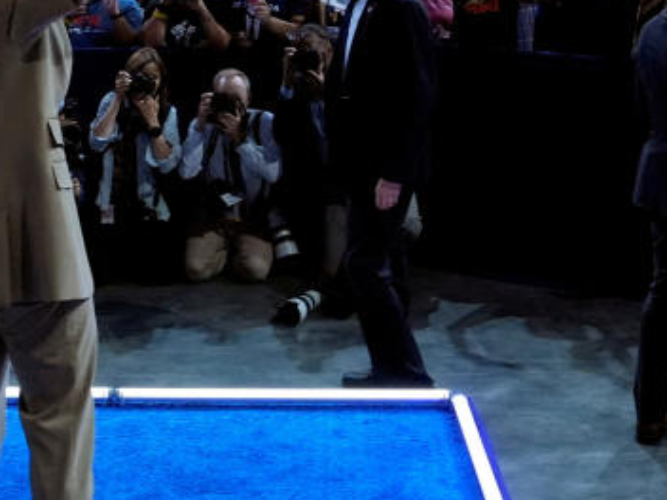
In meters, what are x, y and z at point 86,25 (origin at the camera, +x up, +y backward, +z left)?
(1.41, -8.55, 1.55)

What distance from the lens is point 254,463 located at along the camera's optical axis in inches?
182

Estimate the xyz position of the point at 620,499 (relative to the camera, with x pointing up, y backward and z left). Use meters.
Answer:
(-0.87, -5.00, -1.01)

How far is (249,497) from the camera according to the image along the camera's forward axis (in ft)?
14.4

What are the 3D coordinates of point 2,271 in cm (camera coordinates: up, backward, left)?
(-4, -287, 69)

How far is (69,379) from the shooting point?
301 cm

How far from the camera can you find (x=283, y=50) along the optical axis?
7.67 meters

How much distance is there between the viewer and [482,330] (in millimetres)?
6879

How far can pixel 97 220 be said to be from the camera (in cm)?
751

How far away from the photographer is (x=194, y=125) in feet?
24.6

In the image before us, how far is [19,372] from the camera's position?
305 cm

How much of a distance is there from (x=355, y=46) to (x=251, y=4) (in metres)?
2.53

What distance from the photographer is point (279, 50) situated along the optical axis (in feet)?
25.4

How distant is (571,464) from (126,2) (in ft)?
13.3
